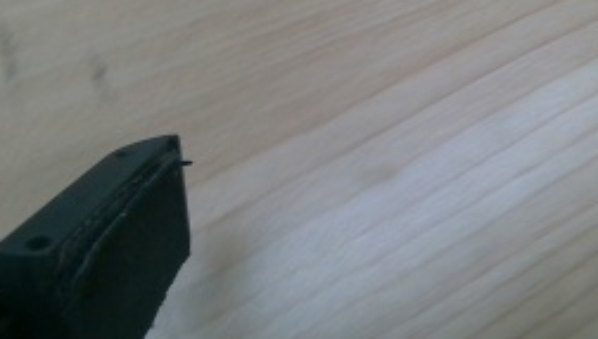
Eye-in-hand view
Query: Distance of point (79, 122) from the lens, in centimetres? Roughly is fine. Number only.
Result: 14
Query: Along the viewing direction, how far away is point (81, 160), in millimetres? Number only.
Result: 135
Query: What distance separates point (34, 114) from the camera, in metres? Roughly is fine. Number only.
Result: 0.14
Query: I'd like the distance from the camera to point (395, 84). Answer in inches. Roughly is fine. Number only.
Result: 5
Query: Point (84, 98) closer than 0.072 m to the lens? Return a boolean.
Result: False
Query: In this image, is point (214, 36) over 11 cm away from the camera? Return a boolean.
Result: True
